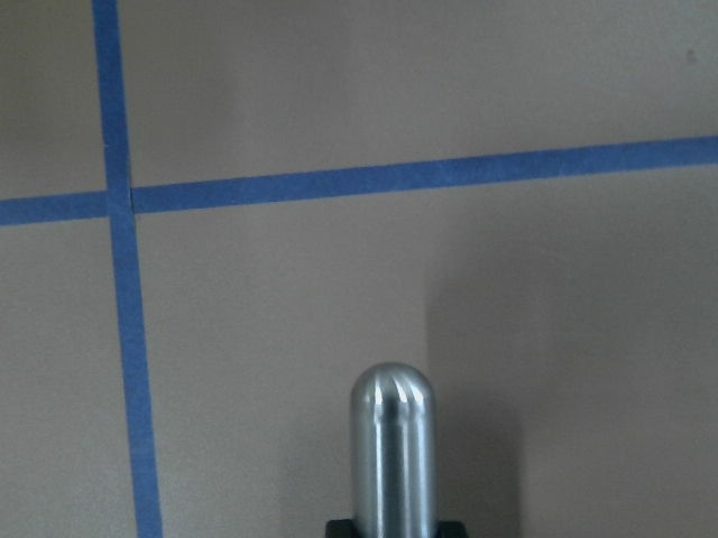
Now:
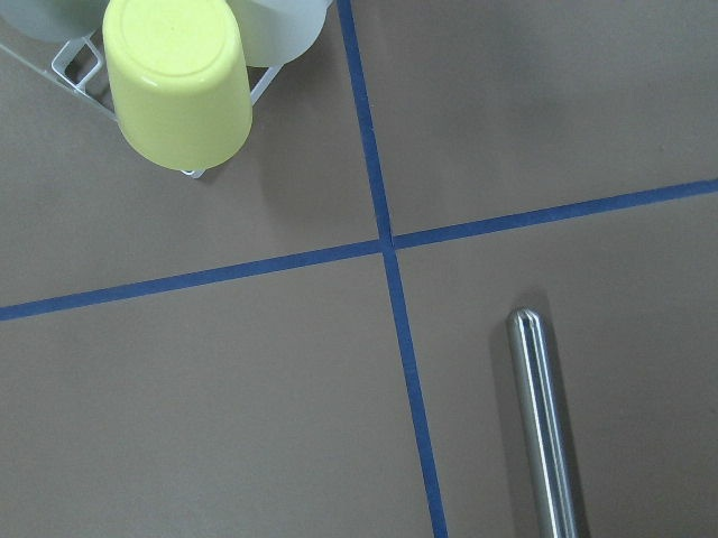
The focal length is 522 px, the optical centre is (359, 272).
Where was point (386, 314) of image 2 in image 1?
[108, 336]
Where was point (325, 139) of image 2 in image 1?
out of view
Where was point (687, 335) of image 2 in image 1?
[692, 446]
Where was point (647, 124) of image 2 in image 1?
[667, 2]
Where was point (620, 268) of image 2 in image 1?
[573, 296]
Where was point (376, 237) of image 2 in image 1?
[101, 187]
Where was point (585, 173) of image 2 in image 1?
[522, 93]
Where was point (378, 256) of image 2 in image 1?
[103, 222]
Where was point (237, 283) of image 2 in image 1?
out of view
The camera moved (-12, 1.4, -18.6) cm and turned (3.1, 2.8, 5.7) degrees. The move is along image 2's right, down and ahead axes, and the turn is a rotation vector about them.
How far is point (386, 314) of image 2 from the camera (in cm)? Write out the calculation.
In image 1: (108, 336)
Lens distortion: small
With the camera's turn undone = (108, 336) rotated by (-3.1, -2.8, -5.7) degrees = (83, 394)
Shift in x = 83 − 386 = -303 px
Pixels from centre = 83 − 359 = -276 px
Depth = (focal length × move right − pixels from centre × move ahead) ÷ shift = (522 × (-12) − (-276) × (-18.6)) ÷ (-303) = (-6264 − 5133.6) ÷ (-303) = -11397.6 ÷ (-303) = 37.6 cm
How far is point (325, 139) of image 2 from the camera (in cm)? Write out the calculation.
In image 1: out of view, so can't triangulate
Depth by eye ≈ 37.8 cm
